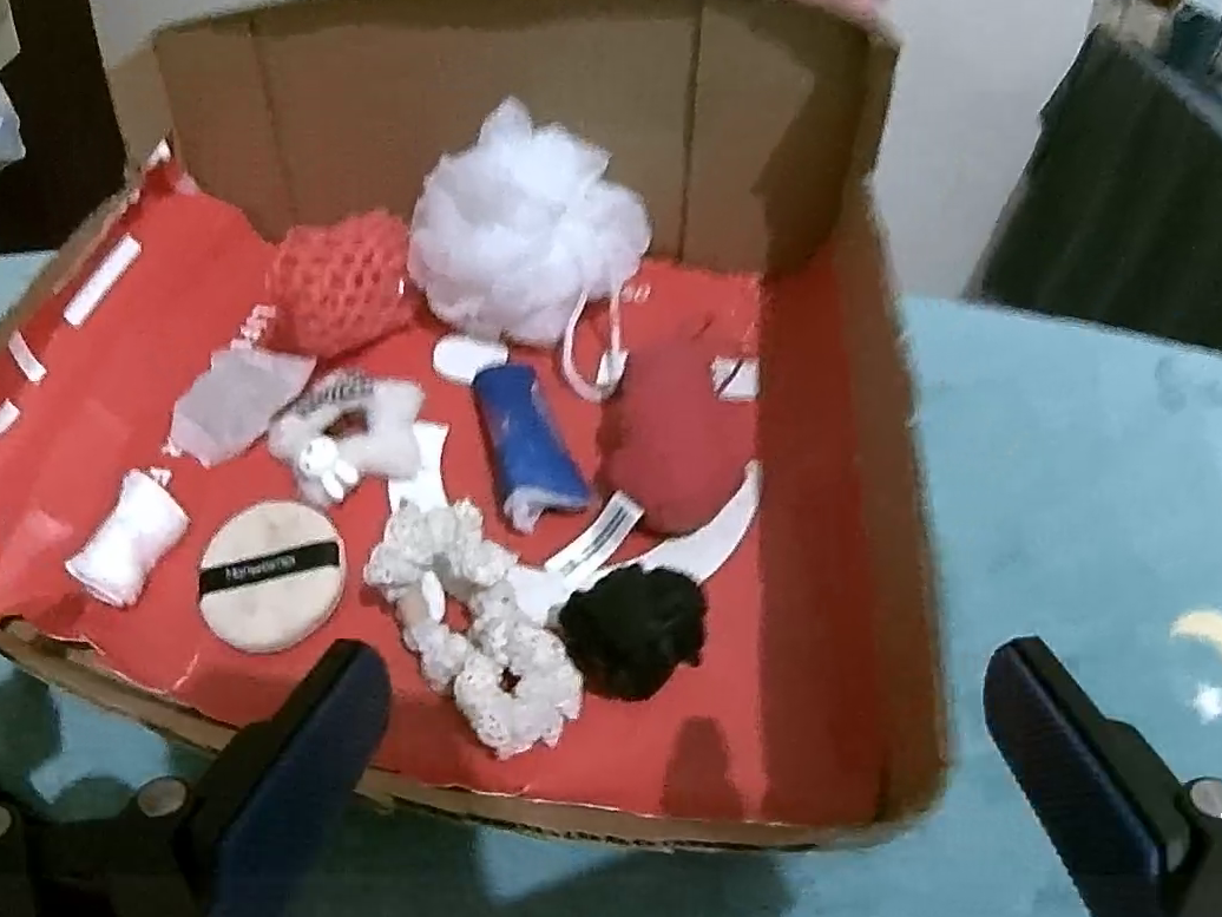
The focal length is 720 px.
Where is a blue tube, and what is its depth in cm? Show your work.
Pixel: (531, 446)
Endpoints: (489, 454), (558, 430)
Size in the image = sqrt((558 - 489)^2 + (454 - 430)^2) = 73 px
Real size: about 2.6 cm
Distance from the camera = focal length * real size / size in the image = 720 * 2.6 / 73 = 25.6 cm
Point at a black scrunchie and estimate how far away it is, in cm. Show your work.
Pixel: (637, 629)
Endpoints: (609, 574), (667, 680)
Size in the image = sqrt((667 - 609)^2 + (680 - 574)^2) = 121 px
Real size: about 3.3 cm
Distance from the camera = focal length * real size / size in the image = 720 * 3.3 / 121 = 19.6 cm
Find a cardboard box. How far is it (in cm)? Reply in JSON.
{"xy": [902, 446], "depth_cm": 18.8}
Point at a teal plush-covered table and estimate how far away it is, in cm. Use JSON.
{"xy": [1156, 564], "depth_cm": 25.0}
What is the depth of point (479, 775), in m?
0.181
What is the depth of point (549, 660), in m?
0.188
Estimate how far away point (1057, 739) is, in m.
0.081
